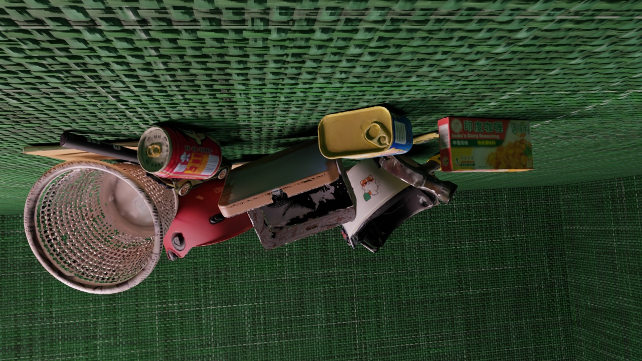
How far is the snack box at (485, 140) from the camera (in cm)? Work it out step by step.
Opposite edges: (439, 144), (531, 144)
True size ~ 13.7 cm
Size in the image = 531 - 439 = 92 px
Focal length ~ 460 px
Distance = focal length * true size / size in the image = 460 * 13.7 / 92 = 68.5 cm
